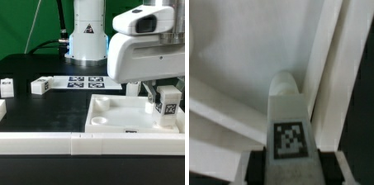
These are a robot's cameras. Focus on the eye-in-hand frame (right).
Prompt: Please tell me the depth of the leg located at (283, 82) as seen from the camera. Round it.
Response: 12cm

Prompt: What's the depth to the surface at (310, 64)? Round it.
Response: 14cm

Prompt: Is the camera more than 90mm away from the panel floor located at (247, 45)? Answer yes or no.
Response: Yes

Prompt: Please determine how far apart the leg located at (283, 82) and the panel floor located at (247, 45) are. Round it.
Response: 5cm

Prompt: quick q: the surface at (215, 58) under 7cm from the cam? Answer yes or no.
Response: No

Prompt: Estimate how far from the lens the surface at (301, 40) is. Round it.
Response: 14cm

